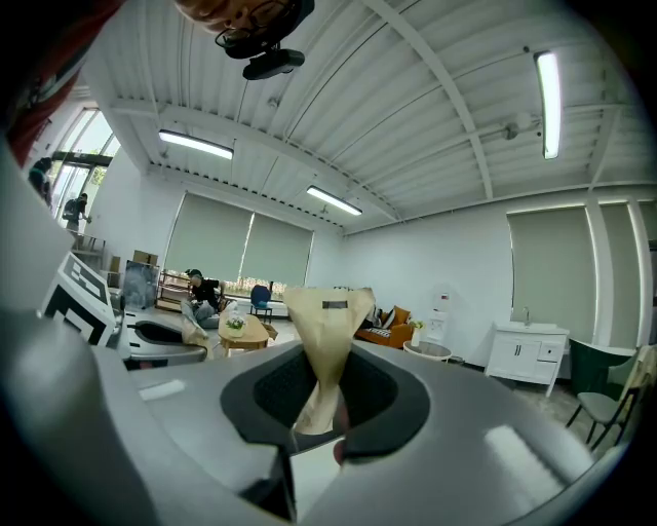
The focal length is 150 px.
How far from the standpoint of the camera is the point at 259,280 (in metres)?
3.73

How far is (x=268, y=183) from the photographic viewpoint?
287.3 cm

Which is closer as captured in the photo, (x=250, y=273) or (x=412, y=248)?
(x=412, y=248)

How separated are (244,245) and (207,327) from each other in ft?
6.73

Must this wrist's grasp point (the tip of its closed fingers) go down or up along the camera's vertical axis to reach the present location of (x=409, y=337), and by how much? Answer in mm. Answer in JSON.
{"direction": "down", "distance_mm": 1244}

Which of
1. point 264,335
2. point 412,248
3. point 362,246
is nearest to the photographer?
point 264,335

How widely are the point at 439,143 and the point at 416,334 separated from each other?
7.869ft

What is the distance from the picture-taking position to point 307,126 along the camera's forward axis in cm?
154.6

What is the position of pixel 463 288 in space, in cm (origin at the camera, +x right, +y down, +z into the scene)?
(226.5, 42.4, 208.4)

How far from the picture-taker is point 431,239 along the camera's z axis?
2707 millimetres

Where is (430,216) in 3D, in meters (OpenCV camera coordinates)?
(2.120, -0.958, 2.783)

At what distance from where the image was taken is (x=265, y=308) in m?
3.00

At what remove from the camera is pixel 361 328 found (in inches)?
112.03

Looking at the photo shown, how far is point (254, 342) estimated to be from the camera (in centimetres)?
124.1

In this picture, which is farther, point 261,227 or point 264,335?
point 261,227

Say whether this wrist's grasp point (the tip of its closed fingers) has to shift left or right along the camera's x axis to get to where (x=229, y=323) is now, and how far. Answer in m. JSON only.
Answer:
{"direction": "left", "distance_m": 0.884}

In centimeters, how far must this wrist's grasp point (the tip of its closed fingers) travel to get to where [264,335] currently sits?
163.4

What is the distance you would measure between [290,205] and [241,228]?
134.2 centimetres

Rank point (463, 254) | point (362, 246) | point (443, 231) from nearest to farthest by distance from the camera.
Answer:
point (463, 254) → point (443, 231) → point (362, 246)

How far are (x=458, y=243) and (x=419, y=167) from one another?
58.85 inches

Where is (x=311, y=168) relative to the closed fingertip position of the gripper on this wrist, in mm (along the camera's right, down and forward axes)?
(-228, -1424, 1953)

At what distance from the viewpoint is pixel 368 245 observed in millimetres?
4052

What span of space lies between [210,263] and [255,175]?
2.21m

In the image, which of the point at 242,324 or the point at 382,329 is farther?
the point at 382,329

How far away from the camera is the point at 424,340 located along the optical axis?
219.2 centimetres

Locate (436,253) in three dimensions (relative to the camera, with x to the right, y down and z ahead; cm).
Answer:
(206.3, -18.0, 257.7)

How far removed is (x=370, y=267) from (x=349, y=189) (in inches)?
81.50
